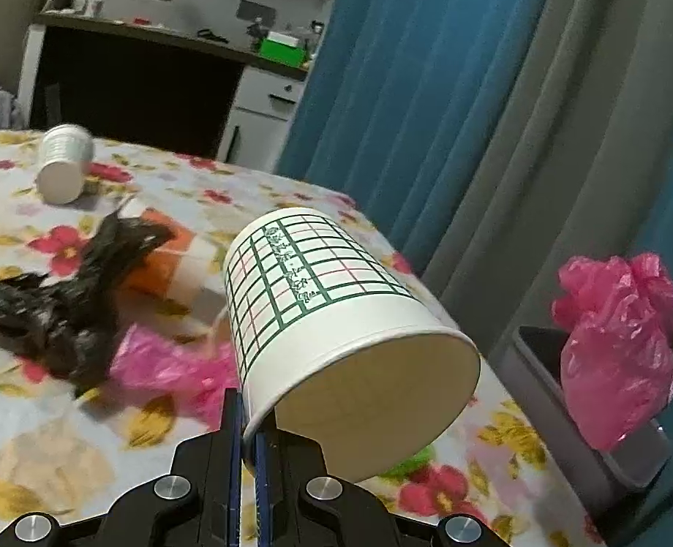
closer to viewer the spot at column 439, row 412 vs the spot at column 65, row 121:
the spot at column 439, row 412
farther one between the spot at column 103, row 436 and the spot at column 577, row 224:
the spot at column 577, row 224
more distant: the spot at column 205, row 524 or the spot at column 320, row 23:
the spot at column 320, row 23
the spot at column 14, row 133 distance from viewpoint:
19.9 in
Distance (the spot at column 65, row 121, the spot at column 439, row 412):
71.5 in
